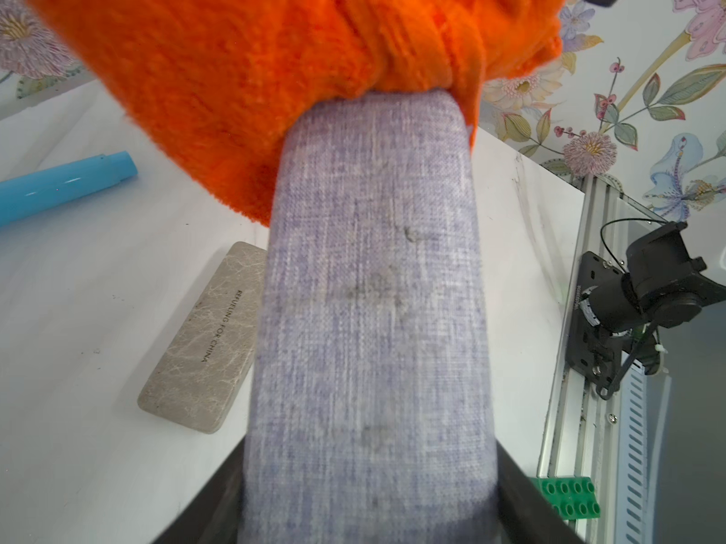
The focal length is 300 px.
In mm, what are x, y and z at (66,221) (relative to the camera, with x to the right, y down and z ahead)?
(-306, -50, 320)

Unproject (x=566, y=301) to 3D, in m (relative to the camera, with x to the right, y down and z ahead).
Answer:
(0.296, 0.040, 0.439)

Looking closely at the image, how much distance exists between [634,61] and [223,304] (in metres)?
0.678

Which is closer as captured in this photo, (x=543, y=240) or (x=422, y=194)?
(x=422, y=194)

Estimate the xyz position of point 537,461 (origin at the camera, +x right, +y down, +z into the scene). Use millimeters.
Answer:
(189, 191, 329)

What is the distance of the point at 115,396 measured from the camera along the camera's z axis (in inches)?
10.51

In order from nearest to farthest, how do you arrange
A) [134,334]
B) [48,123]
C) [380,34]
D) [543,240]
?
[380,34] < [134,334] < [48,123] < [543,240]

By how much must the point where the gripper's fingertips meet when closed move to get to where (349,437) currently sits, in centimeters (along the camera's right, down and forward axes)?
(-0.5, -1.5, -2.9)

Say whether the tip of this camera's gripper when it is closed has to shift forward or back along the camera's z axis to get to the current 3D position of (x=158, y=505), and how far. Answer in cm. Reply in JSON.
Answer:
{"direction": "forward", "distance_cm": 14.8}

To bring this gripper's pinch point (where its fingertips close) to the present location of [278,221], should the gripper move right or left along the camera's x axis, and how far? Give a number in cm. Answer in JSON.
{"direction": "left", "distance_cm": 2.4}

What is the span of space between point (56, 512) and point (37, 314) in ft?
0.506

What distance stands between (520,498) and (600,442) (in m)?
0.397

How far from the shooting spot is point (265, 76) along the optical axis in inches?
3.01

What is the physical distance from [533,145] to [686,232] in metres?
0.358

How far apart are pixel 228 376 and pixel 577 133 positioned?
2.273 feet

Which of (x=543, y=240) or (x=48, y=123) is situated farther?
(x=543, y=240)

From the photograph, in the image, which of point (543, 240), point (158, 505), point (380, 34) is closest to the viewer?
point (380, 34)

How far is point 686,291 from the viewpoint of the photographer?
32.8cm

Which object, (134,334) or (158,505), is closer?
(158,505)

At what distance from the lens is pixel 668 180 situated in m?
0.547

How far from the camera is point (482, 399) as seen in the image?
0.236 feet

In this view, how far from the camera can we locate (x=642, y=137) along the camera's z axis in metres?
0.525

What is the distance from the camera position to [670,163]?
1.739 ft

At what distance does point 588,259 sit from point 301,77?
0.547 meters

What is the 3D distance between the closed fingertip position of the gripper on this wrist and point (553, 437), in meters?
0.353

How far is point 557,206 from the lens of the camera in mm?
530

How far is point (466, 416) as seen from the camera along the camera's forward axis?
70 millimetres
